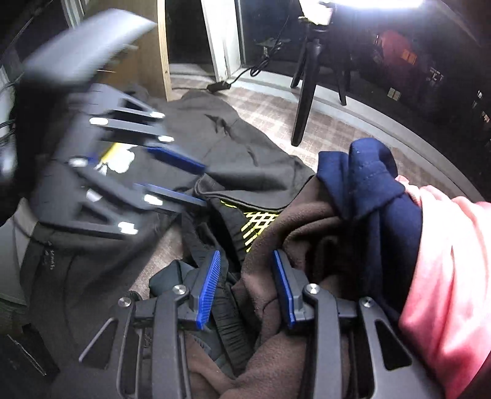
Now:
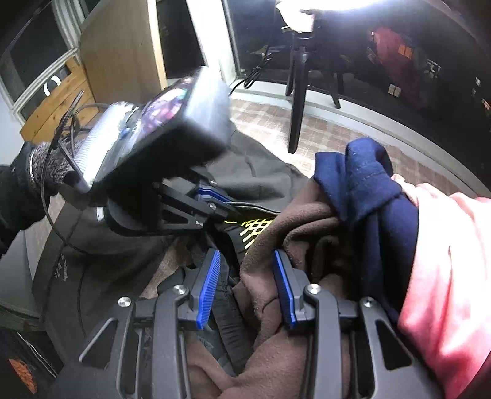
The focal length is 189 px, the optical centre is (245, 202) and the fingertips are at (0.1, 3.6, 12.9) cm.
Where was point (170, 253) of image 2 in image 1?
[163, 243]
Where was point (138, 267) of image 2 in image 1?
[128, 258]
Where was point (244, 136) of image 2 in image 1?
[247, 125]
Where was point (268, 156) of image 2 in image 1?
[272, 147]
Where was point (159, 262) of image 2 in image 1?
[150, 253]
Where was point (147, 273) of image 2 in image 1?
[138, 264]
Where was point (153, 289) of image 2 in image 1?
[144, 283]
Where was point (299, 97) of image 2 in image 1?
[308, 90]
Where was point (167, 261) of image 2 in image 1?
[159, 253]
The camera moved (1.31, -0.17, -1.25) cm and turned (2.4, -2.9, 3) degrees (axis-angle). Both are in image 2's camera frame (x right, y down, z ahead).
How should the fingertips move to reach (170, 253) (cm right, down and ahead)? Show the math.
In image 1: (163, 243)
Lens distortion: small
Corrected for the turn = (163, 243) rotated by (-2.4, 2.9, -3) degrees = (176, 254)
Shift in x = 176 - 170 = 6 px, too small to triangulate
Depth by eye ≈ 21.8 cm
Right of the camera ≈ -9.4 cm
Down from the camera ≈ 6.3 cm
From the fingertips = (right, down, depth) - fingertips = (-9.4, 6.3, 21.8) - (0.1, 3.6, 12.9) = (-9.5, 2.7, 8.9) cm
If I closed now, would that point be between the fingertips? no
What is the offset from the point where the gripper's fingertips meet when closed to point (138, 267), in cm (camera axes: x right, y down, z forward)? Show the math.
In image 1: (128, 258)
Lens distortion: too large to triangulate
Depth by eye ≈ 20.6 cm
Right of the camera ≈ -13.8 cm
Down from the camera ≈ 8.4 cm
From the fingertips = (right, down, depth) - fingertips = (-13.8, 8.4, 20.6) - (0.1, 3.6, 12.9) = (-13.9, 4.8, 7.7) cm
If I closed now, would that point be between the fingertips? no
